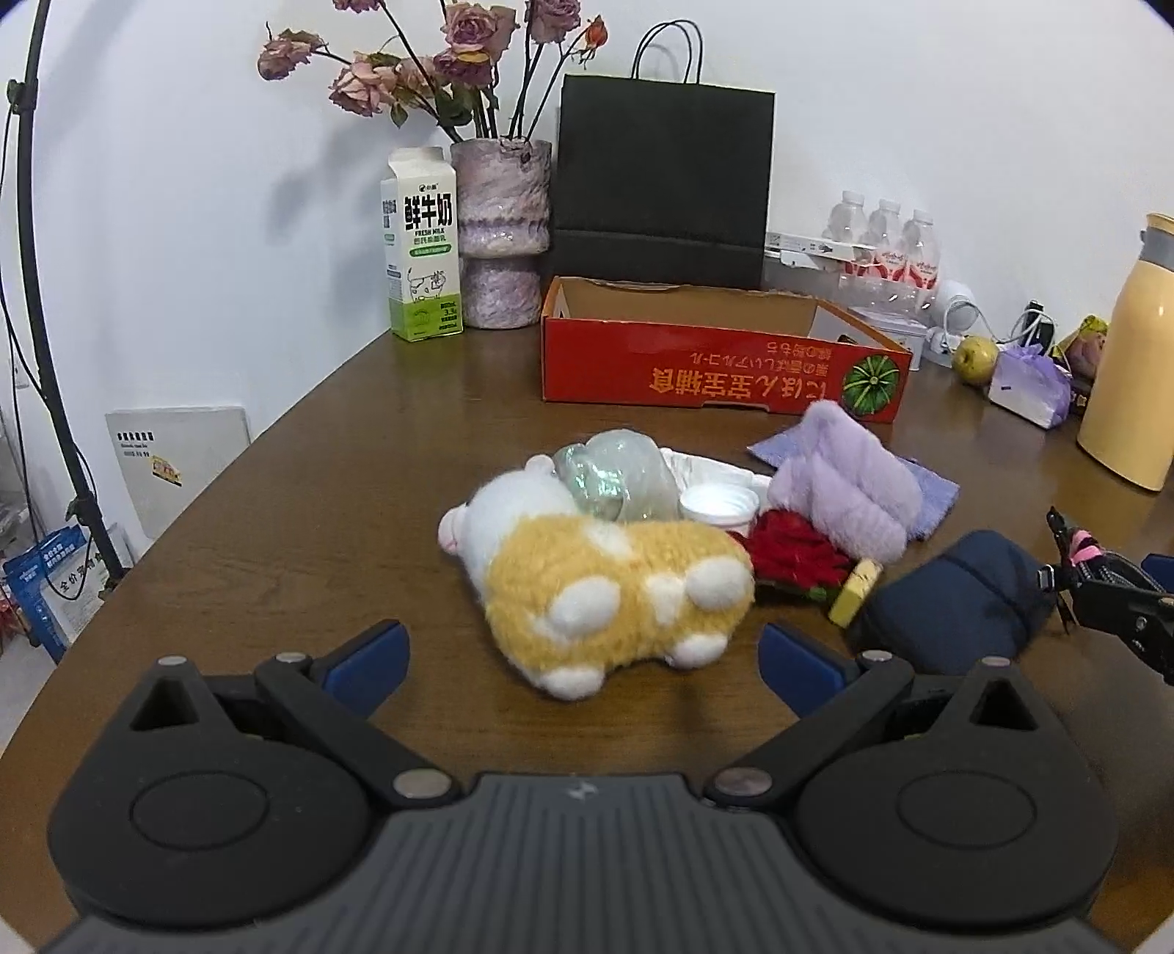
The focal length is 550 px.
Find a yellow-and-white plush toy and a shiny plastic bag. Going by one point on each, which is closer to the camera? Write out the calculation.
Yellow-and-white plush toy: at (609, 587), depth ≈ 17.6 cm
Shiny plastic bag: at (616, 478), depth ≈ 25.0 cm
Compare the depths: 17.6 < 25.0
Closer to the camera: yellow-and-white plush toy
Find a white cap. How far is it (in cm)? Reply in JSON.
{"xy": [719, 507], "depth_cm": 26.5}
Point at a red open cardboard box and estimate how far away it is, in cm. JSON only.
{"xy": [704, 375], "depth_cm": 43.0}
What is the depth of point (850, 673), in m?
0.098
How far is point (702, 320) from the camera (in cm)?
62.5
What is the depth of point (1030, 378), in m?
0.498
